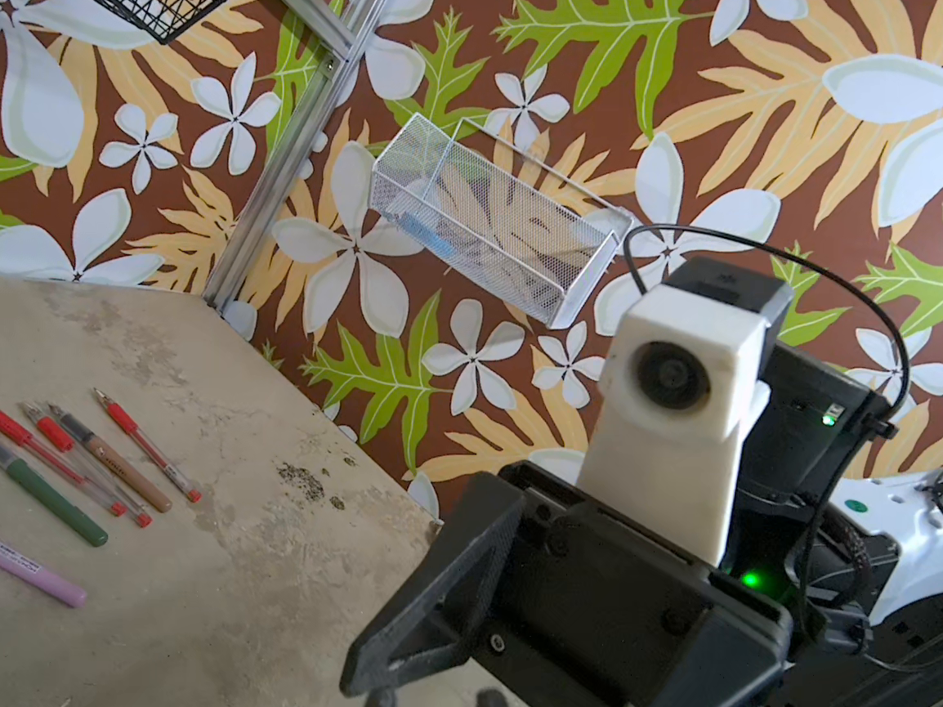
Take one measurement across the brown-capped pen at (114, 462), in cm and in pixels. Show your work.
Physical span: about 12.4 cm
Endpoints: (48, 405), (169, 509)
Apparent span = sqrt((169 - 48)^2 + (509 - 405)^2) = 160 px
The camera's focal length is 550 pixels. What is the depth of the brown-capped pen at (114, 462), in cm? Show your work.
Distance from the camera = focal length * physical span / apparent span = 550 * 12.4 / 160 = 42.6 cm
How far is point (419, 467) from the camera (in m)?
0.798
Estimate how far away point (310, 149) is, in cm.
80.4
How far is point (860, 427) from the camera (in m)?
0.209
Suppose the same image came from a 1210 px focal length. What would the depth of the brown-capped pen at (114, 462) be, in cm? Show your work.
Distance from the camera = focal length * physical span / apparent span = 1210 * 12.4 / 160 = 93.8 cm
